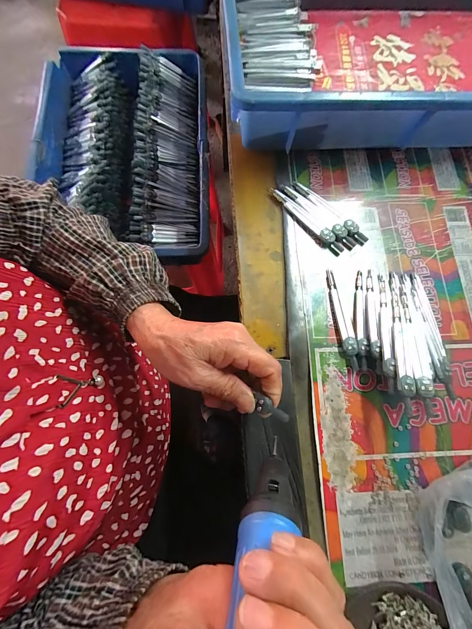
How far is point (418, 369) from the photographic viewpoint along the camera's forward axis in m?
0.255

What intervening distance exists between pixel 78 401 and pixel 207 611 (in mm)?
184

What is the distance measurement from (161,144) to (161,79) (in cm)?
14.0

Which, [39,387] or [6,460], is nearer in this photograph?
[6,460]

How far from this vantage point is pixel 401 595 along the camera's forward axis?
0.226 metres

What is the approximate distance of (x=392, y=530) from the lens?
24.9cm

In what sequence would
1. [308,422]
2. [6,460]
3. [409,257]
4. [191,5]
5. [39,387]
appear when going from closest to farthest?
[6,460]
[39,387]
[308,422]
[409,257]
[191,5]

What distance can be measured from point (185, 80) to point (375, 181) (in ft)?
1.492

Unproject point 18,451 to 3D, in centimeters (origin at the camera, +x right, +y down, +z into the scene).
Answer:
(-15.5, 9.8, 19.4)

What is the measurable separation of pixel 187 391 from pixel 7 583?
1.917 feet

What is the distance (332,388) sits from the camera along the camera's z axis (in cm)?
27.8

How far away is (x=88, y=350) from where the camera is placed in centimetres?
27.7

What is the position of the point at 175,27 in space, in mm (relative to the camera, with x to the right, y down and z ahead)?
(-157, -746, 705)

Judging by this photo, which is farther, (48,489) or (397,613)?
(397,613)

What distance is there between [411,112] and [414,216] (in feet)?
0.362

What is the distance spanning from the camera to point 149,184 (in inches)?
17.78

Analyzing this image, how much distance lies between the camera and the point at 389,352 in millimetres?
266

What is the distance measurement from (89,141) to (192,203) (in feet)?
0.669

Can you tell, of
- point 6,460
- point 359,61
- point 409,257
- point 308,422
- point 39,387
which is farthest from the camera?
point 359,61

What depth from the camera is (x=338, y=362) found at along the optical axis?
28.5 centimetres

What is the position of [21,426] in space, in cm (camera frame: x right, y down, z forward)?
(-15.5, 8.1, 19.6)

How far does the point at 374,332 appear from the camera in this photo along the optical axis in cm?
28.1

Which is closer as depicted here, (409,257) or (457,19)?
(409,257)
